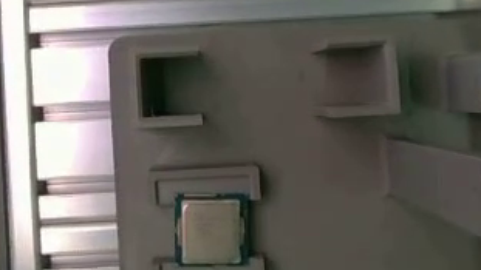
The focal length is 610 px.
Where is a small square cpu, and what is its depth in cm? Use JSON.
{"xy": [212, 221], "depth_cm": 31.0}
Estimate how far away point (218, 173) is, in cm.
31.3
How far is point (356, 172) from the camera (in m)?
0.325
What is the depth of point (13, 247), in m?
0.330
